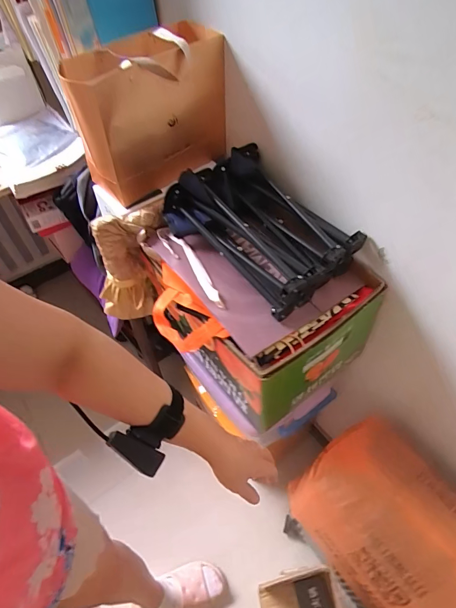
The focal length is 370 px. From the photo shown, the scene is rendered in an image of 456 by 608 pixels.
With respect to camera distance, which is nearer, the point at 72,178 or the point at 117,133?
the point at 117,133

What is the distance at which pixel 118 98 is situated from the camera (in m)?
0.660

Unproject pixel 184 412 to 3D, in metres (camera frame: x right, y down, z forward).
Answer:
(-0.054, 0.133, 0.454)

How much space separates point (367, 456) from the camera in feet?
2.431

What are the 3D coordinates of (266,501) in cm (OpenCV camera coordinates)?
(13.1, 66.0, 124.1)

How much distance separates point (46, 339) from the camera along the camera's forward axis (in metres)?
0.359

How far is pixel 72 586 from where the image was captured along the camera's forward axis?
23.26 inches

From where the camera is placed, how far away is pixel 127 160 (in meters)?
0.762

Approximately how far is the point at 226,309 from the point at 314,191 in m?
0.599

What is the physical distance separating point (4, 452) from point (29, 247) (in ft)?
4.770

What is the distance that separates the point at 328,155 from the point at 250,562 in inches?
47.07

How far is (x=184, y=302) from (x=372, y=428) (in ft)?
1.563

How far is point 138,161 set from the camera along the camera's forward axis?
2.568 feet

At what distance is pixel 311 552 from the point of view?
1.104 metres

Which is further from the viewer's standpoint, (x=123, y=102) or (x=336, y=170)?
(x=336, y=170)

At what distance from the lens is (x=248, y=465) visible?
521 mm

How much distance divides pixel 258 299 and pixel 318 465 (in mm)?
382

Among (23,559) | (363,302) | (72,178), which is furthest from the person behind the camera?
(72,178)

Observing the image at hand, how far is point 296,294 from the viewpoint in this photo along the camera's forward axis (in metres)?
0.607

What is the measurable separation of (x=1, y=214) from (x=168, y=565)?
144.1 cm

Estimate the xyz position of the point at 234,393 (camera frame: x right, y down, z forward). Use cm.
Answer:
(1.3, 17.6, 73.4)

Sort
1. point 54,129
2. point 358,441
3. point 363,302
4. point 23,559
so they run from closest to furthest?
point 23,559, point 363,302, point 358,441, point 54,129
